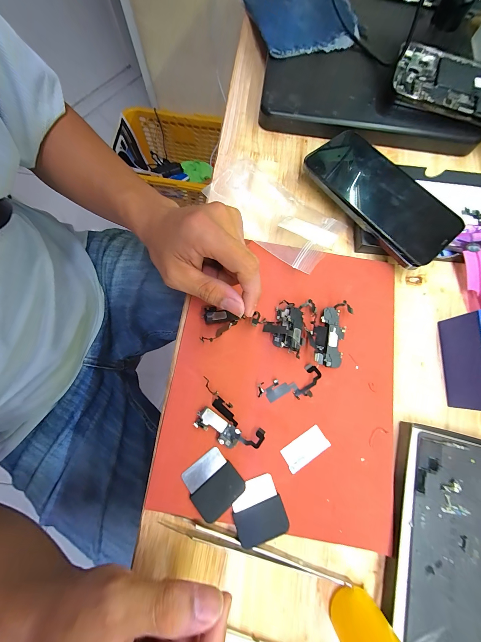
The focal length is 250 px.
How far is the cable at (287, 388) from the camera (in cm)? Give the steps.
Edges: (258, 397), (319, 371)
Real size across the line of sight ≈ 5.8 cm
Apparent size = √((319 − 258)² + (397 − 371)²) = 66 px
Depth = focal length × real size / apparent size = 250 × 5.8 / 66 = 22.0 cm
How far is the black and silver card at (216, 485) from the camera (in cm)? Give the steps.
Edges: (192, 464), (229, 508)
Real size across the line of sight ≈ 4.6 cm
Apparent size = √((229 − 192)² + (508 − 464)²) = 57 px
Depth = focal length × real size / apparent size = 250 × 4.6 / 57 = 20.2 cm
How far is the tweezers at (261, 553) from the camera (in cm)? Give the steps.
Edges: (159, 520), (350, 580)
Real size across the line of sight ≈ 15.1 cm
Apparent size = √((350 − 159)² + (580 − 520)²) = 200 px
Depth = focal length × real size / apparent size = 250 × 15.1 / 200 = 18.9 cm
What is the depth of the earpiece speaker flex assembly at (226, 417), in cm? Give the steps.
Edges: (205, 385), (264, 439)
Real size across the line of sight ≈ 6.7 cm
Apparent size = √((264 − 205)² + (439 − 385)²) = 80 px
Depth = focal length × real size / apparent size = 250 × 6.7 / 80 = 20.9 cm
